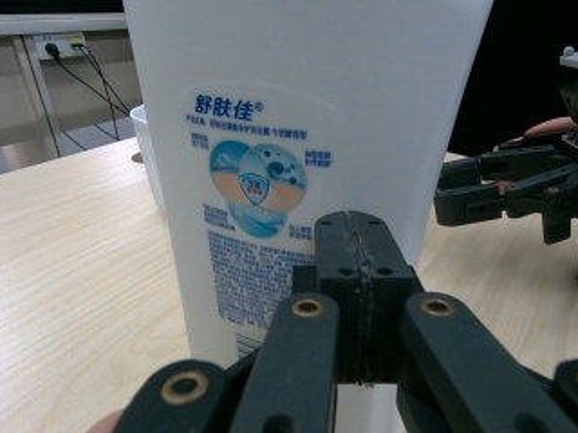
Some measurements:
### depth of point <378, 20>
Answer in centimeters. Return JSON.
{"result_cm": 10.1}

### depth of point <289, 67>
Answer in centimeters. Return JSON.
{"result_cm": 9.1}

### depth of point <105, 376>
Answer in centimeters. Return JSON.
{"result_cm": 22.3}

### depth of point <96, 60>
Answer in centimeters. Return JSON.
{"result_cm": 152.0}

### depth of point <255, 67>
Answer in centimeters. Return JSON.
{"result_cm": 9.3}

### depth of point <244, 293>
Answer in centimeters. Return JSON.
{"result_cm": 13.3}

